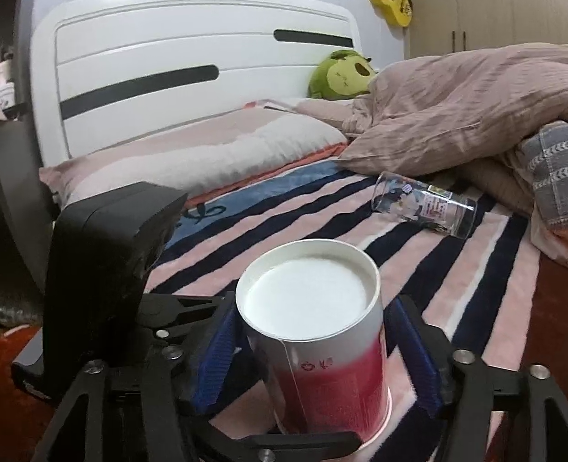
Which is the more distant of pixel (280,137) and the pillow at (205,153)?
Pixel (280,137) is farther.
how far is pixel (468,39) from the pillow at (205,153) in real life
That's roughly 198.6 cm.
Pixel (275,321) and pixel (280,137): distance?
It's about 54.4 cm.
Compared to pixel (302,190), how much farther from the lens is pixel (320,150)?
Approximately 14.0 cm.
